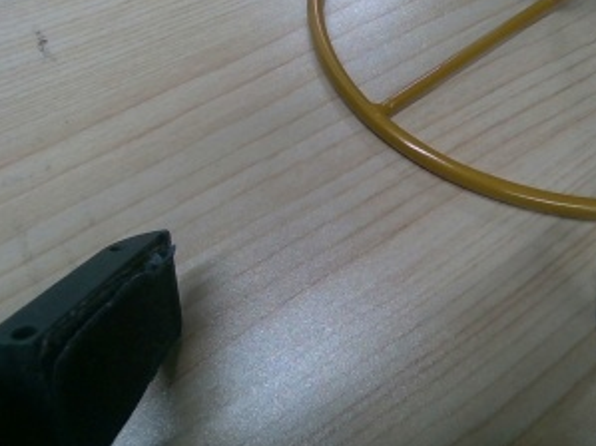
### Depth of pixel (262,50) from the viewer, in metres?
It's about 0.163 m away.

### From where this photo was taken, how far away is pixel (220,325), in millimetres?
Pixel (220,325) sits about 117 mm away.

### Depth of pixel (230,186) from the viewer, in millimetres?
137 mm, roughly.

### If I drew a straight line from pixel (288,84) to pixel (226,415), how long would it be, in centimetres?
Approximately 10.7 cm.

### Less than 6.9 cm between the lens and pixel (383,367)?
No.

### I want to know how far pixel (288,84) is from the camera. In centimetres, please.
Its depth is about 15.4 cm.

